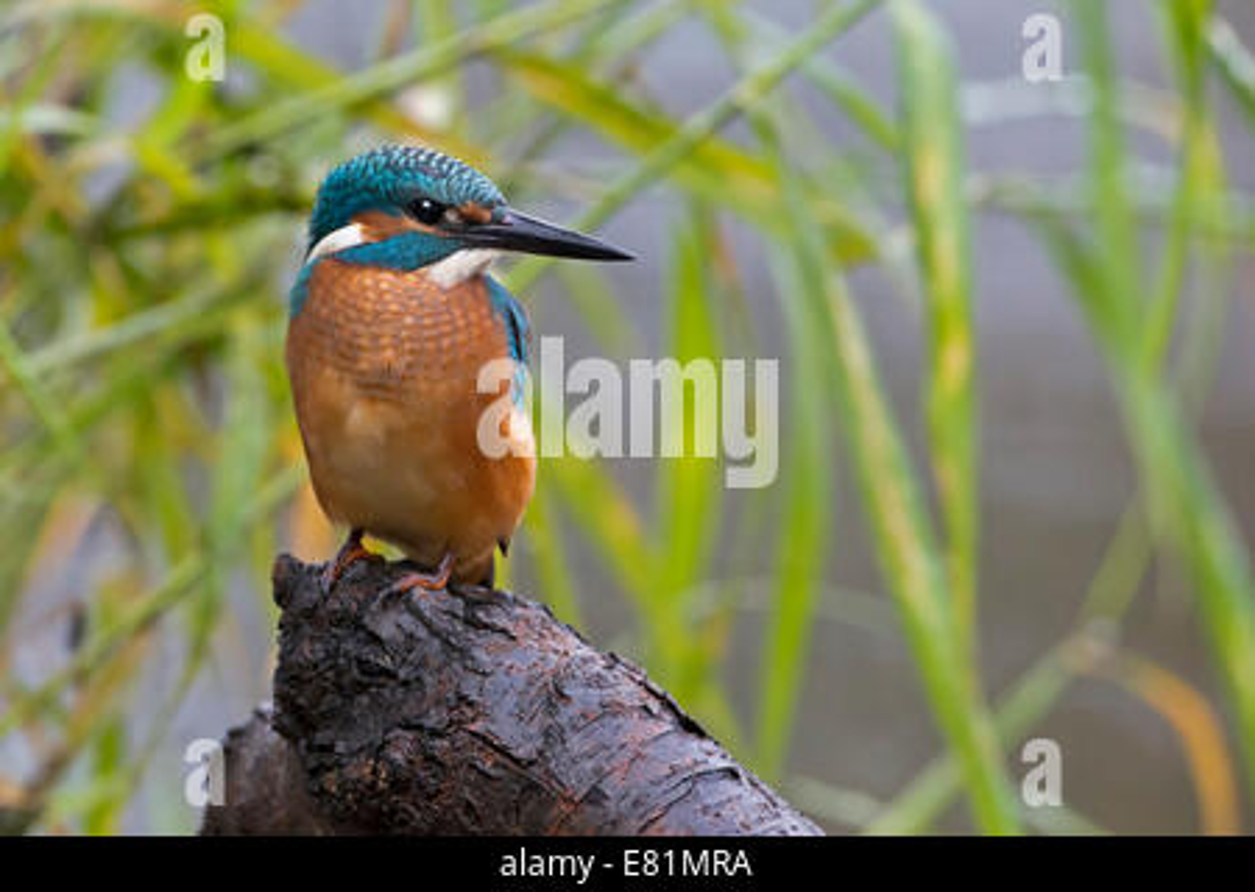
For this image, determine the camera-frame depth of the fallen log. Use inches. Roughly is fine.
21 inches
